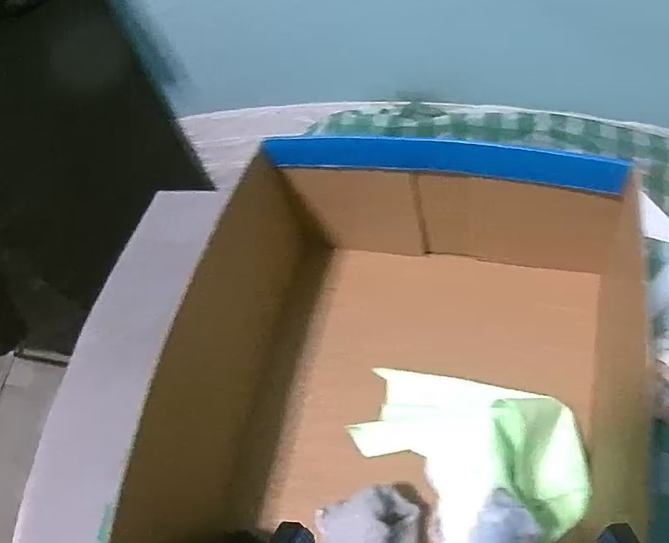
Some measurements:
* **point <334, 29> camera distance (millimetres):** 840
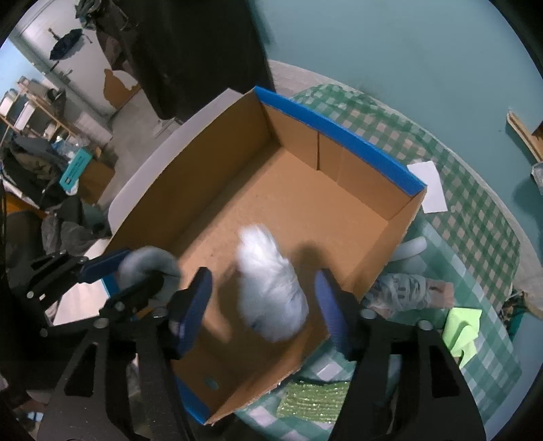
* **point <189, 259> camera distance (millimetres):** 291
